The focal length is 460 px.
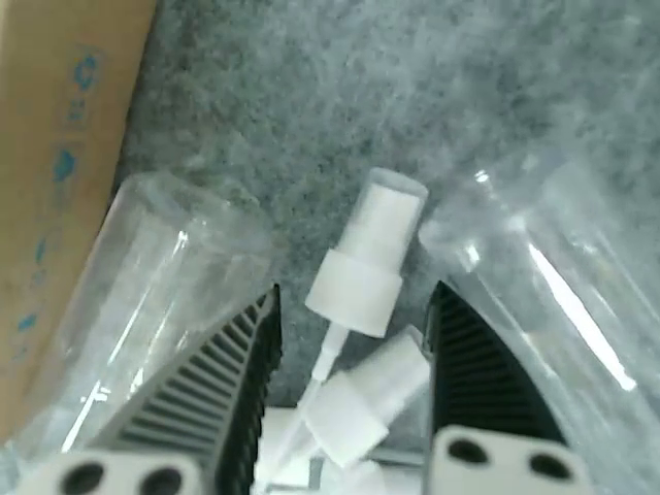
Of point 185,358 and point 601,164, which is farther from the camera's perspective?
point 601,164

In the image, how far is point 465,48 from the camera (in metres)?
0.131

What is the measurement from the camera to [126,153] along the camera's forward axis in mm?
149

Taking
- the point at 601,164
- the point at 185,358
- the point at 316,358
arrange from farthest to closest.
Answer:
the point at 316,358 → the point at 601,164 → the point at 185,358

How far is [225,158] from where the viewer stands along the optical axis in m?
0.146

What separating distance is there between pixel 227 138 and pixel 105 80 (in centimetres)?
3.7

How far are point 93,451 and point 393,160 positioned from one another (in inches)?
4.11

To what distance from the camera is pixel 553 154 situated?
0.436ft

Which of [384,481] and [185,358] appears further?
[384,481]

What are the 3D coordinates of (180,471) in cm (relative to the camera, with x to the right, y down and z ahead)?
(-2.3, 3.4, 7.2)

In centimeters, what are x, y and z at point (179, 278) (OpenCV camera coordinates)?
(-4.8, 0.9, 15.1)

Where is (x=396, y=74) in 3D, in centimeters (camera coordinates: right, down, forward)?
(2.0, -5.1, 13.5)

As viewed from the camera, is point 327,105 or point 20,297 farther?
point 327,105

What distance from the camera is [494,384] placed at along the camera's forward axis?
9.3cm

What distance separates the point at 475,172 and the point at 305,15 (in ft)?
0.221

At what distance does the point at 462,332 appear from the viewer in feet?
0.356

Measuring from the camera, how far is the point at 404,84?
5.30 inches

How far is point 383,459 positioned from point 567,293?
8.0cm

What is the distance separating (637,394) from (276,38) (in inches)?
6.02

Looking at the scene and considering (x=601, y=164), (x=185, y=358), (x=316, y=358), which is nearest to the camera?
(x=185, y=358)

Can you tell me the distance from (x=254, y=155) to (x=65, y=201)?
5.3 cm

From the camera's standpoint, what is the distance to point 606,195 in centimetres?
13.3

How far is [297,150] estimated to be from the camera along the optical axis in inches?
5.60
